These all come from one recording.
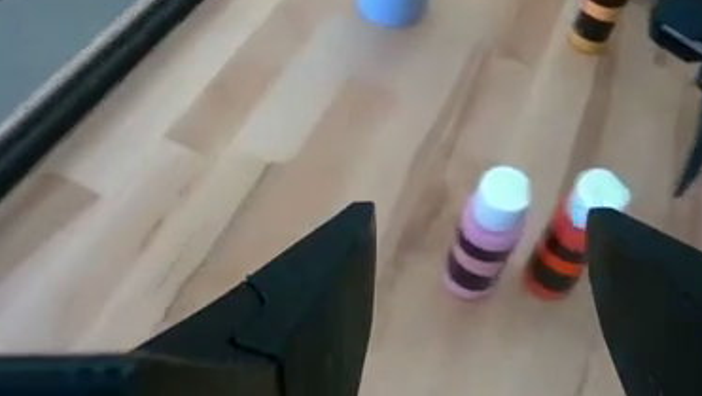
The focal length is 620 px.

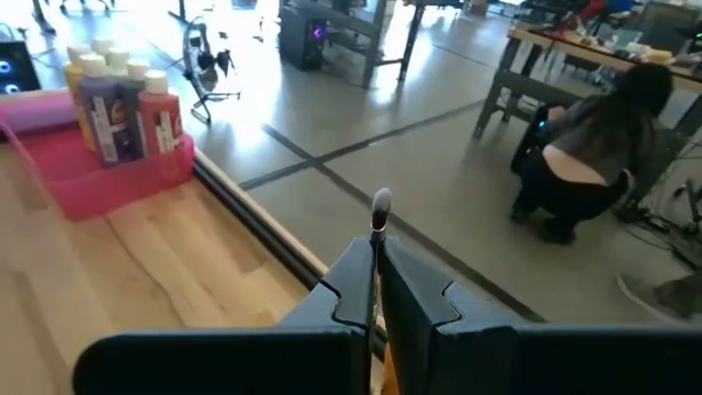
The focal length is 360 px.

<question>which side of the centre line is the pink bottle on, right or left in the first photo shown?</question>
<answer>right</answer>
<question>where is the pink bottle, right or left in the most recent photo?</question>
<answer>left</answer>
